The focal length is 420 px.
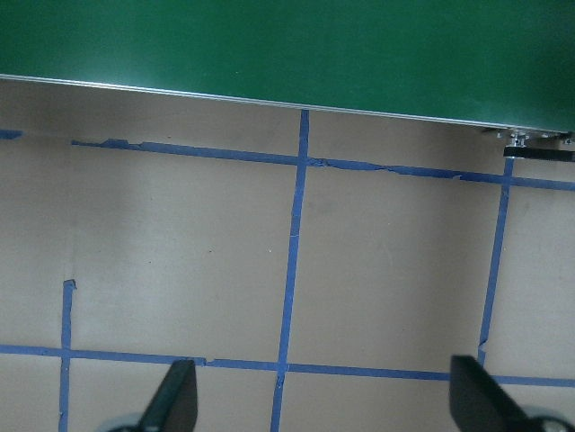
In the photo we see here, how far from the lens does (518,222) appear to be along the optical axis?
48.9cm

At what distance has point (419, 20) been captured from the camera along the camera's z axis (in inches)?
15.48

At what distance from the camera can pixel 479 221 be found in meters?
0.486

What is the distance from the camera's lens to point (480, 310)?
49.8cm

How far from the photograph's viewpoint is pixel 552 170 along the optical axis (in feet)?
1.591

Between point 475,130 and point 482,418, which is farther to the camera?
point 475,130

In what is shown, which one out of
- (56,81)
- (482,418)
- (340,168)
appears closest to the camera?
(482,418)

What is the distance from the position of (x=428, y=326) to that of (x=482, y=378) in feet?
1.291

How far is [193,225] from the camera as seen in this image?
18.38 inches

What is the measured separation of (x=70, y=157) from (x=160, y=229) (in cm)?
12.4

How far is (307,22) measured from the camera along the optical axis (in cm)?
38.7

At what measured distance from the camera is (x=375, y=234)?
480 mm

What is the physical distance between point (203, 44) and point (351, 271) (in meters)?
0.287

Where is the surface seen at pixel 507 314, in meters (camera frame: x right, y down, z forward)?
(0.261, 0.120, 0.500)

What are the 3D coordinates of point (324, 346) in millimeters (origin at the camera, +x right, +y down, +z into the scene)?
(40, 155, 491)

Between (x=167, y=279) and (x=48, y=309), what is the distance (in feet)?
0.453

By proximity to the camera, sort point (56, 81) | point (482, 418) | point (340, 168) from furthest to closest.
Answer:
point (340, 168), point (56, 81), point (482, 418)

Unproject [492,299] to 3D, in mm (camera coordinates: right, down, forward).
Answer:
(242, 100, 497)

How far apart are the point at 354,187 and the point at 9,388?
45.8 cm

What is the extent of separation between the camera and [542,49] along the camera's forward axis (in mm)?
403

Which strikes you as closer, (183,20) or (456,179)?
(183,20)

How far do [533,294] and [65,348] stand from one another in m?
0.554
